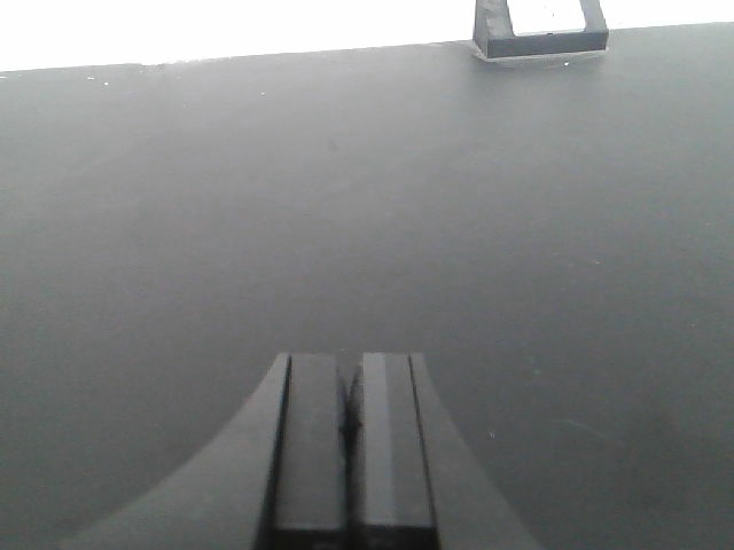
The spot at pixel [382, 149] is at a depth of 53 cm.
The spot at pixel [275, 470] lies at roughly 8 cm from the camera.
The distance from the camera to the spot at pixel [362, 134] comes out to 56 cm.
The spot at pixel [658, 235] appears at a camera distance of 39 cm.
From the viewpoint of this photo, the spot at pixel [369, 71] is 72 cm away.
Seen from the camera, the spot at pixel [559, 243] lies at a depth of 38 cm.
